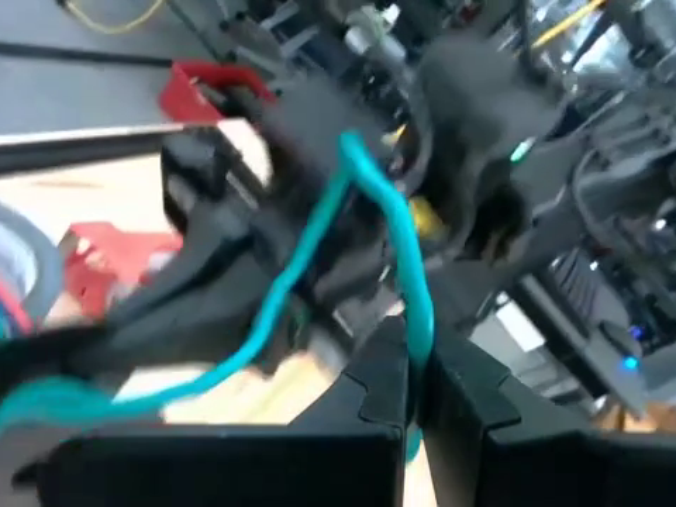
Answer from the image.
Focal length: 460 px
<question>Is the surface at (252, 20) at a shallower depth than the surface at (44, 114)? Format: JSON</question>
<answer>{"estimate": false}</answer>
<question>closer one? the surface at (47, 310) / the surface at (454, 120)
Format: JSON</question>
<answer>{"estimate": "surface at (454, 120)"}</answer>
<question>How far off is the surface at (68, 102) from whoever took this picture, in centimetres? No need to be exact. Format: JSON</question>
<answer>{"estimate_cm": 174}</answer>
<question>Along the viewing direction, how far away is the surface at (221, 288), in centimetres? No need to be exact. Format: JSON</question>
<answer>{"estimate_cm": 19}</answer>
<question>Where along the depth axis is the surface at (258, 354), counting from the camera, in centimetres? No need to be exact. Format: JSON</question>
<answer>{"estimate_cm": 20}</answer>
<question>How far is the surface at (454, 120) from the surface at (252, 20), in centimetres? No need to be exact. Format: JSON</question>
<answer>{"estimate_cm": 323}</answer>
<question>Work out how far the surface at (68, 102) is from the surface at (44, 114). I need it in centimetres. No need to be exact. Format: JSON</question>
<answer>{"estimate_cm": 14}</answer>
